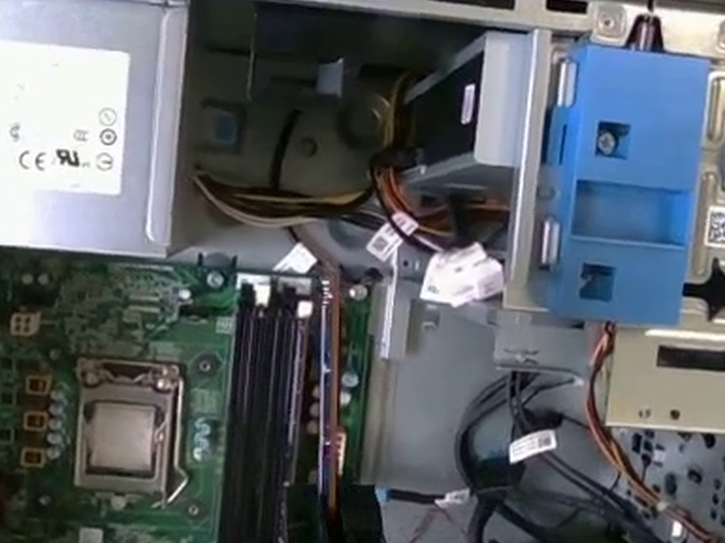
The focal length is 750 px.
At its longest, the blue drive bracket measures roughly 8.1 centimeters.
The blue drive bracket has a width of 4.3 centimeters.
